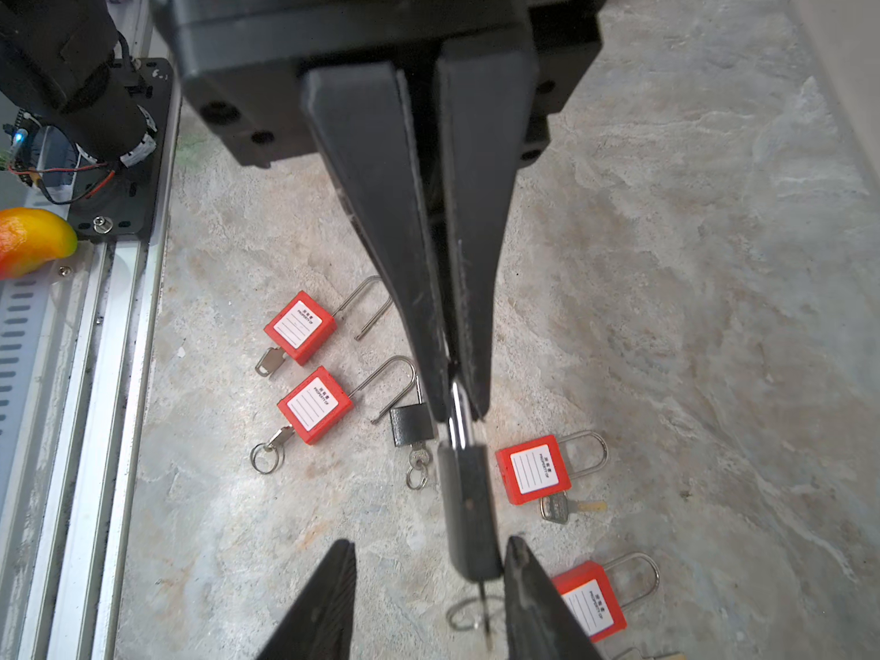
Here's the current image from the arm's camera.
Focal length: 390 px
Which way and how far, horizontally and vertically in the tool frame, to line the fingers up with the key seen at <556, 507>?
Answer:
Aligning the claw with the key seen at <556, 507> in the gripper's frame takes 0.109 meters right and 0.160 meters down.
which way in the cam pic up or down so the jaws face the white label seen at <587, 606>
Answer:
Go down.
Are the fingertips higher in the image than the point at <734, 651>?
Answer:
Yes.
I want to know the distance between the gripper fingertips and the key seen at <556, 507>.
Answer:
Around 0.247 meters, I'd say.
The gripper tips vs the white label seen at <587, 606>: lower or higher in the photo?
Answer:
In the photo, the gripper tips appear higher than the white label seen at <587, 606>.
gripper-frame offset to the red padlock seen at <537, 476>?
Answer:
Shift 0.091 meters right, 0.132 meters down and 0.156 meters forward.
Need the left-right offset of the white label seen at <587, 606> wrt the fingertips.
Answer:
0.118 meters right, roughly.
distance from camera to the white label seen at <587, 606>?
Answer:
I'd estimate 0.270 meters.
